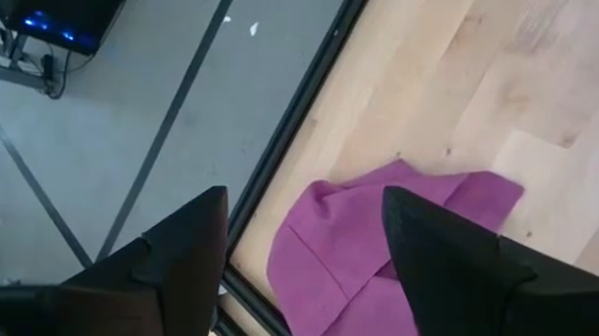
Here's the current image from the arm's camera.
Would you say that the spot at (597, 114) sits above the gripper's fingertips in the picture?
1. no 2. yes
2.
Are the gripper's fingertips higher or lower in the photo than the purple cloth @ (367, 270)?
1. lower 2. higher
2.
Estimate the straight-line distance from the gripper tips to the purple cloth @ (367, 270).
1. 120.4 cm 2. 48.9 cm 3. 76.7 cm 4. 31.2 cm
4.
